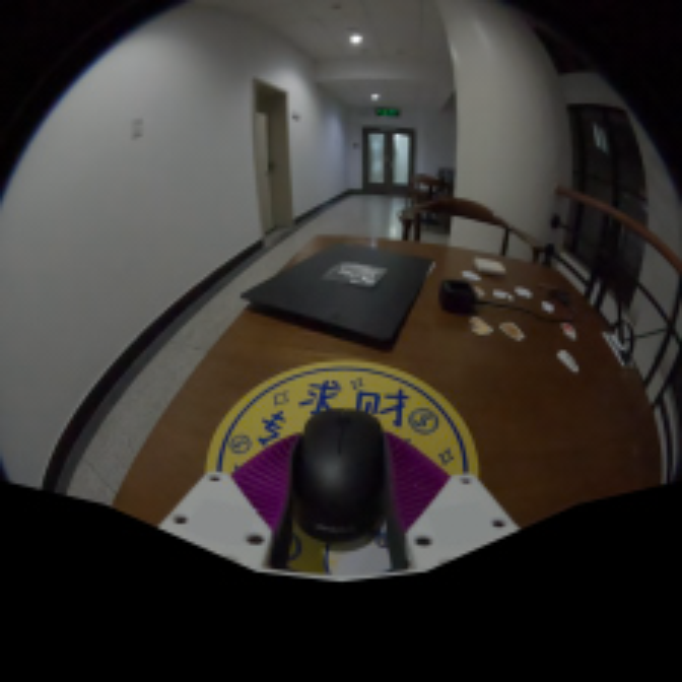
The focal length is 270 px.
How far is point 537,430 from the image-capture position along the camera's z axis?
0.20m

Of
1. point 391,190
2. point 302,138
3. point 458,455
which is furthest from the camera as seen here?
point 391,190

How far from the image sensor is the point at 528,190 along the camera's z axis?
1004 millimetres

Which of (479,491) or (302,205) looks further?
(302,205)

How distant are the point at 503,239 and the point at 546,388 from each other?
1156 millimetres

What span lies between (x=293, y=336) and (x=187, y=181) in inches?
77.62

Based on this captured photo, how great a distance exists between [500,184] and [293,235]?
267.7cm

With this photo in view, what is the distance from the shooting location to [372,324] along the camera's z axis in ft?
1.04

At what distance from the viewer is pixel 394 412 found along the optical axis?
0.754 feet

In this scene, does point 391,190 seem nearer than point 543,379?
No

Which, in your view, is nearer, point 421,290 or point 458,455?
point 458,455

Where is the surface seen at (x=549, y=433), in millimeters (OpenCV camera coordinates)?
(209, 94, 191)

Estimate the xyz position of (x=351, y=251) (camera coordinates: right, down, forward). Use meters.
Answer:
(0.022, -0.189, 0.547)

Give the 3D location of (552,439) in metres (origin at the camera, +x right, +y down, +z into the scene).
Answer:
(0.209, 0.099, 0.184)

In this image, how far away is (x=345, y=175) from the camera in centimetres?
569.5

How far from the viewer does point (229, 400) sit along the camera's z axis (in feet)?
0.80

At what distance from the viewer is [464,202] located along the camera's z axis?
1077 mm

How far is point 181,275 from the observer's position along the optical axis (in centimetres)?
171.6

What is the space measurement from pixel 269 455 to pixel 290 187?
3693 millimetres

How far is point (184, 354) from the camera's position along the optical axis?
4.713ft

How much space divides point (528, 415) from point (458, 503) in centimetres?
20.0

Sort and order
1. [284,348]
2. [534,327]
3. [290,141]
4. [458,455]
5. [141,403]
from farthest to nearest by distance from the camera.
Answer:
[290,141] > [141,403] > [534,327] > [284,348] > [458,455]

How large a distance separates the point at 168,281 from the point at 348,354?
6.101 feet
